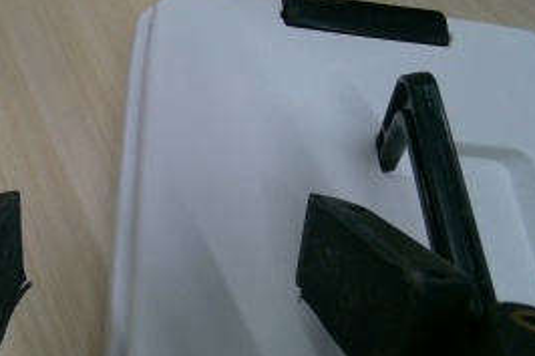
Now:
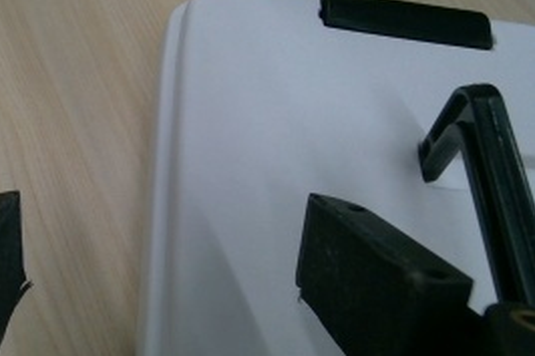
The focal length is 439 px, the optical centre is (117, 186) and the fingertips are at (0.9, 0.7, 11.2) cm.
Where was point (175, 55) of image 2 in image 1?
[143, 55]
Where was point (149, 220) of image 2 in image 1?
[117, 213]
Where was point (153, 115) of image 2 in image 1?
[123, 113]
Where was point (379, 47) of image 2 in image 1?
[339, 44]
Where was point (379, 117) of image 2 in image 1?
[338, 110]
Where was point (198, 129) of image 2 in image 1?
[162, 124]
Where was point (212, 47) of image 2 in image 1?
[176, 46]
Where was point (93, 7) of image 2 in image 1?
[67, 12]
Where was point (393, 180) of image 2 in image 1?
[352, 170]
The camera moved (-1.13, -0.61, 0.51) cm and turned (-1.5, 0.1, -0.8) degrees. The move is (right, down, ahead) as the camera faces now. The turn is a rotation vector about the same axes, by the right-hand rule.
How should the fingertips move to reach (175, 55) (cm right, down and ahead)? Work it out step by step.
Match in image 1: (143, 55)
Lens distortion: small
With the camera's turn undone = (143, 55) rotated by (1.5, -0.1, 0.8) degrees = (144, 43)
Parallax in x = 144 - 175 = -31 px
Pixels from centre = 144 - 117 = 27 px
Depth = (focal length * move right - pixels from centre * move ahead) / parallax = (439 * (-1.13) - 27 * 0.51) / (-31) = (-496.07 - 13.77) / (-31) = -509.84 / (-31) = 16.4 cm
Right of the camera = (x - centre x) * depth / focal length = (175 - 117) * 16.4 / 439 = 2.2 cm
Down from the camera = (y - centre y) * depth / focal length = (55 - 186) * 16.4 / 439 = -4.9 cm
From the fingertips = (right, down, depth) - fingertips = (2.2, -4.9, 16.4) - (0.9, 0.7, 11.2) = (1.3, -5.6, 5.2) cm
Between the fingers? no
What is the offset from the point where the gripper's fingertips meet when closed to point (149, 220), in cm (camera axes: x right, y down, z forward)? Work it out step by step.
Match in image 1: (117, 213)
Lens distortion: small
With the camera's turn undone = (117, 213) rotated by (1.5, -0.1, 0.8) degrees = (116, 201)
Parallax in x = 116 - 149 = -33 px
Pixels from centre = 116 - 117 = -1 px
Depth = (focal length * move right - pixels from centre * move ahead) / parallax = (439 * (-1.13) - (-1) * 0.51) / (-33) = (-496.07 - (-0.51)) / (-33) = -495.56 / (-33) = 15.0 cm
Right of the camera = (x - centre x) * depth / focal length = (149 - 117) * 15.0 / 439 = 1.1 cm
Down from the camera = (y - centre y) * depth / focal length = (220 - 186) * 15.0 / 439 = 1.2 cm
From the fingertips = (right, down, depth) - fingertips = (1.1, 1.2, 15.0) - (0.9, 0.7, 11.2) = (0.2, 0.5, 3.8) cm
Between the fingers? no
